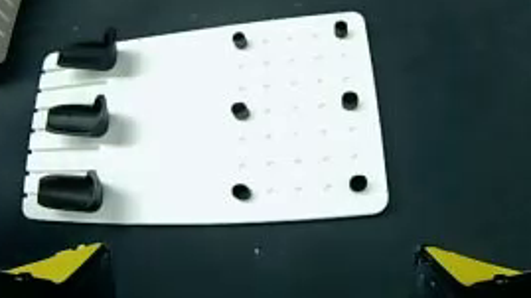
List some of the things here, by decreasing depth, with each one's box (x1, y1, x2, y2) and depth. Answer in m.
1. black plastic hook: [57, 28, 118, 71]; 0.325 m
2. white pegboard: [24, 12, 389, 225]; 0.308 m
3. black plastic hook: [45, 95, 111, 138]; 0.301 m
4. black plastic hook: [38, 172, 103, 213]; 0.279 m

